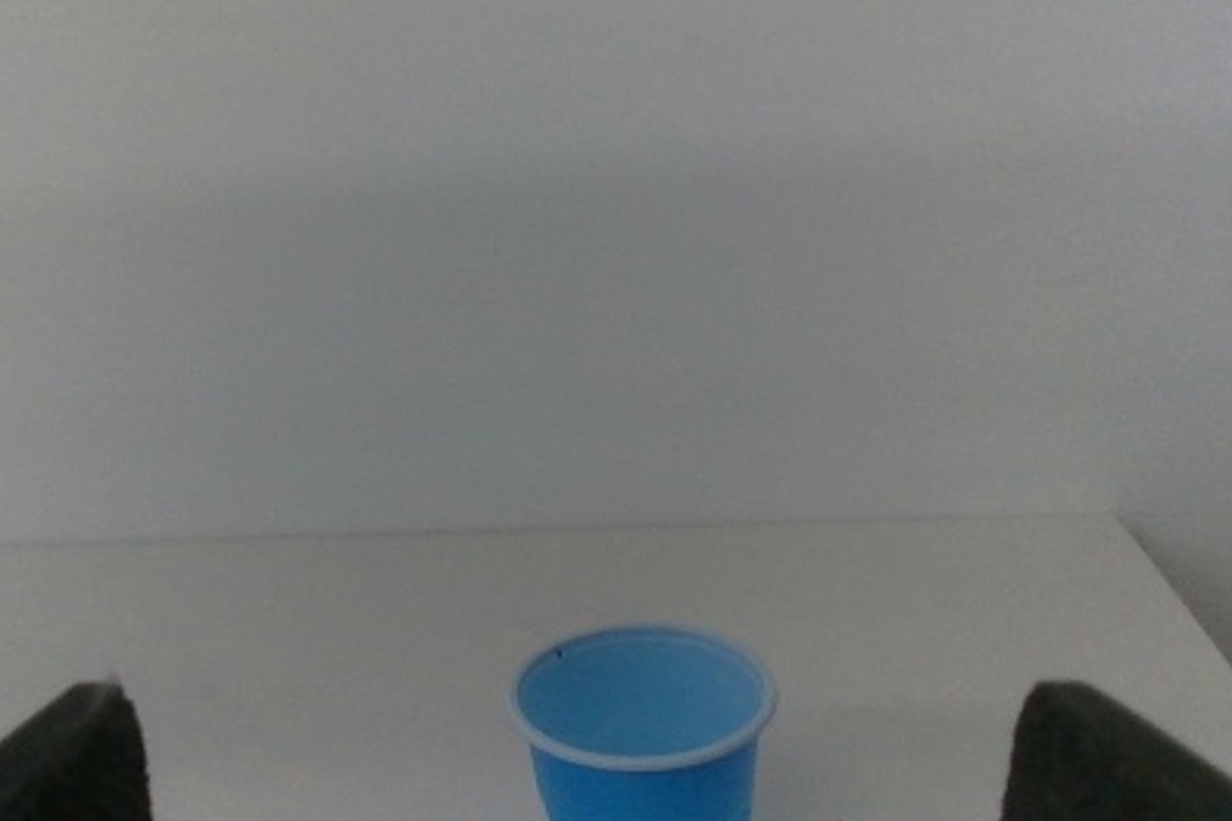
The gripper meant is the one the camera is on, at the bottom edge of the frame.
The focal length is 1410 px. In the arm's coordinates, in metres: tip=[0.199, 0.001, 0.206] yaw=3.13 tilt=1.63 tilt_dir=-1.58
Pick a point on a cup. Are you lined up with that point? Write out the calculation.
Cup: pixel (650, 794)
Where the gripper would land, going straight down: below the picture
Gap right in the picture ≈ 0.020 m
Gap up in the picture ≈ 0.204 m
Picture right, in the arm's axes = (cos(yaw), sin(yaw)) = (cos(3.13), sin(3.13)) = (-1.000, 0.012)
Picture up, in the arm's axes = (-sin(yaw), cos(yaw)) = (-0.012, -1.000)
Move = gap right * picture right + gap up * picture up = 0.020 * (-1.000, 0.012) + 0.204 * (-0.012, -1.000) = (-0.022, -0.204) m
Goal = tip + move = (0.199, 0.001) + (-0.022, -0.204) = (0.177, -0.203) m
Length of the move = sqrt((-0.022)^2 + (-0.204)^2) = 0.205 m
Lined up (within 0.02 m)? 0.205 >= 0.02, so no
